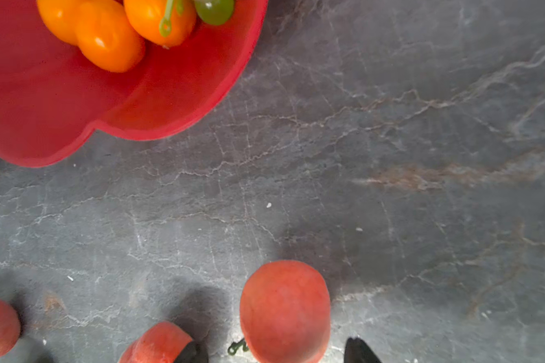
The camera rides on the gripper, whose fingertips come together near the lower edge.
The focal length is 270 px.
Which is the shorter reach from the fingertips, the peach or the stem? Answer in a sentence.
Between the peach and the stem, the closer to the fingers is the peach.
